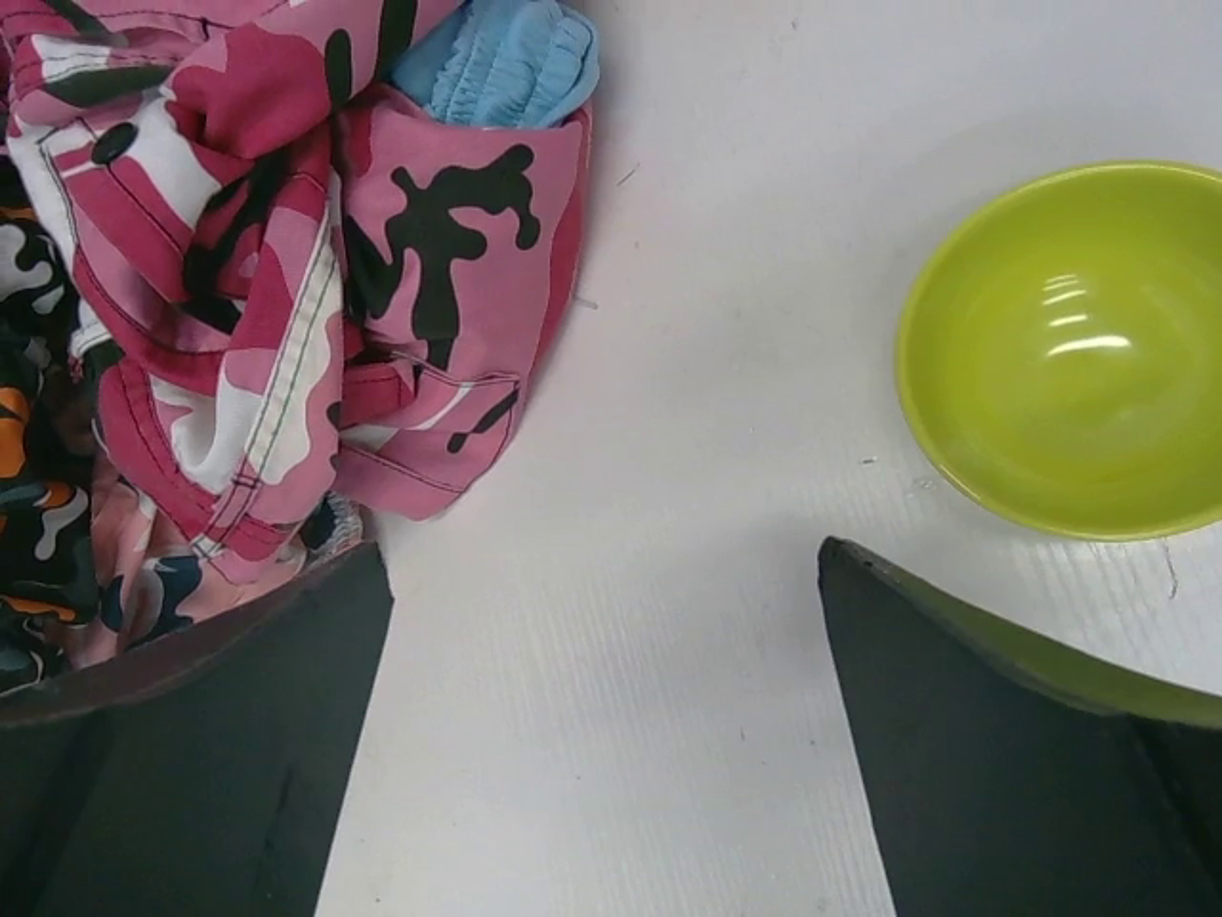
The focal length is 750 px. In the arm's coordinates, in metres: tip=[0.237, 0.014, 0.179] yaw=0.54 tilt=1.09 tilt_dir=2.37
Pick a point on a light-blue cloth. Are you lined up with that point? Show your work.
Light-blue cloth: at (501, 58)
Where the gripper would land if it went straight down: (792, 566)
Offset right in the image ~ -0.093 m
Offset up in the image ~ 0.201 m
Image right, in the arm's axes = (cos(yaw), sin(yaw)) = (cos(0.54), sin(0.54)) = (0.858, 0.514)
Image up, in the arm's axes = (-sin(yaw), cos(yaw)) = (-0.514, 0.858)
Move = offset right * image right + offset up * image up = -0.093 * (0.858, 0.514) + 0.201 * (-0.514, 0.858) = (-0.183, 0.125) m
Goal = tip + move = (0.237, 0.014) + (-0.183, 0.125) = (0.054, 0.139) m
Distance to move = sqrt((-0.183)**2 + 0.125**2) = 0.222 m
Lined up (within 0.02 m)? 0.222 >= 0.02, so no
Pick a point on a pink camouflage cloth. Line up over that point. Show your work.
Pink camouflage cloth: at (287, 287)
Where the gripper would land if it went straight down: (792, 566)
Offset right in the image ~ -0.159 m
Offset up in the image ~ 0.102 m
Image right, in the arm's axes = (cos(yaw), sin(yaw)) = (cos(0.54), sin(0.54)) = (0.858, 0.514)
Image up, in the arm's axes = (-sin(yaw), cos(yaw)) = (-0.514, 0.858)
Move = offset right * image right + offset up * image up = -0.159 * (0.858, 0.514) + 0.102 * (-0.514, 0.858) = (-0.189, 0.006) m
Goal = tip + move = (0.237, 0.014) + (-0.189, 0.006) = (0.048, 0.020) m
Distance to move = sqrt((-0.189)**2 + 0.006**2) = 0.189 m
Lined up to begin with (within 0.02 m)? 0.189 >= 0.02, so no
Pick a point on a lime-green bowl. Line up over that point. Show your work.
Lime-green bowl: at (1072, 344)
Where the gripper would land if it went straight down: (792, 566)
Offset right in the image ~ 0.101 m
Offset up in the image ~ 0.073 m
Image right, in the arm's axes = (cos(yaw), sin(yaw)) = (cos(0.54), sin(0.54)) = (0.858, 0.514)
Image up, in the arm's axes = (-sin(yaw), cos(yaw)) = (-0.514, 0.858)
Move = offset right * image right + offset up * image up = 0.101 * (0.858, 0.514) + 0.073 * (-0.514, 0.858) = (0.049, 0.115) m
Goal = tip + move = (0.237, 0.014) + (0.049, 0.115) = (0.286, 0.129) m
Distance to move = sqrt(0.049**2 + 0.115**2) = 0.125 m
Lined up to begin with (within 0.02 m)? 0.125 >= 0.02, so no
